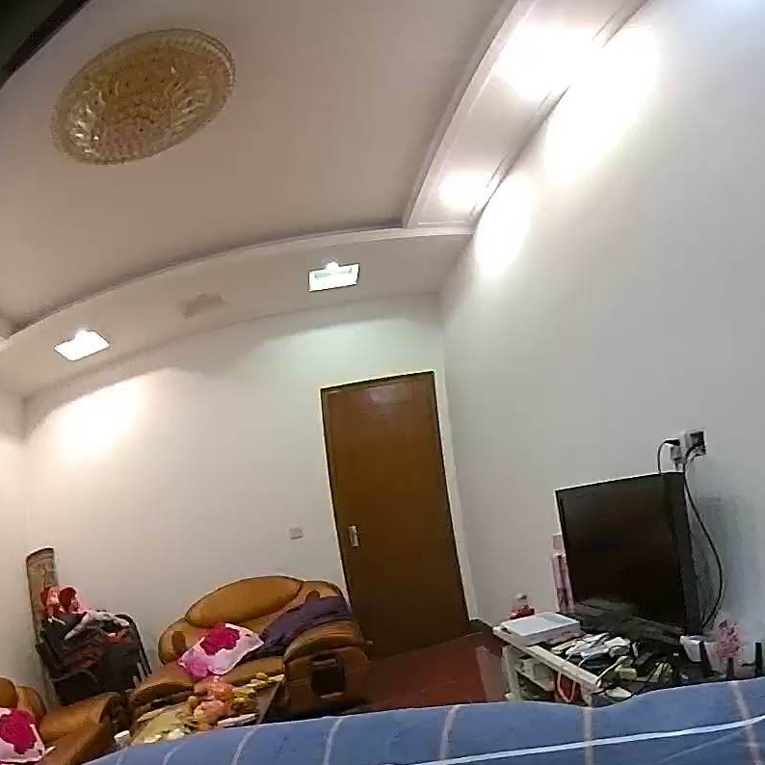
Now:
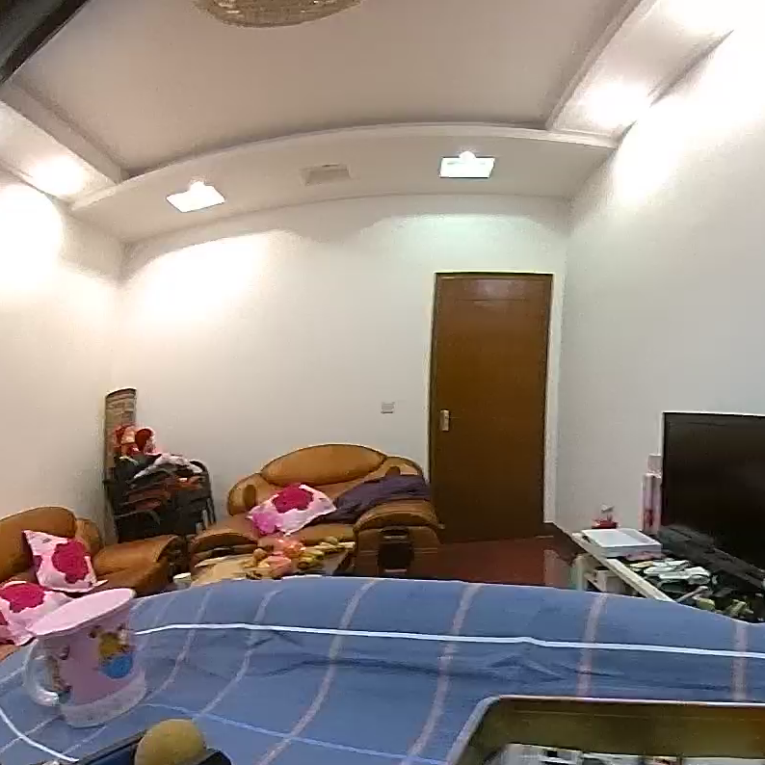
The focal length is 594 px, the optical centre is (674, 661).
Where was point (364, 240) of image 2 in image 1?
[247, 367]
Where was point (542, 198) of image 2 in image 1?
[411, 297]
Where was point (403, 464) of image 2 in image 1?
[321, 587]
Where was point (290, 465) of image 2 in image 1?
[212, 606]
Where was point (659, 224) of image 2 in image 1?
[523, 302]
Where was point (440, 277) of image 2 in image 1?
[326, 393]
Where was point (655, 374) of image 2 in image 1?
[544, 452]
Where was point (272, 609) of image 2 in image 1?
out of view
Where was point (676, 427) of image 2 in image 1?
[570, 502]
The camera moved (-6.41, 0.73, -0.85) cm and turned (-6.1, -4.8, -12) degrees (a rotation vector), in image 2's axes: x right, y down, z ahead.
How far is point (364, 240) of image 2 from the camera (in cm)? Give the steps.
Match in image 1: (247, 367)
Lens distortion: too large to triangulate
Depth by eye ≈ 303.2 cm
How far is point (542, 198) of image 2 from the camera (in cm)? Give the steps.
Match in image 1: (411, 297)
Lens distortion: too large to triangulate
Depth by eye ≈ 345.8 cm
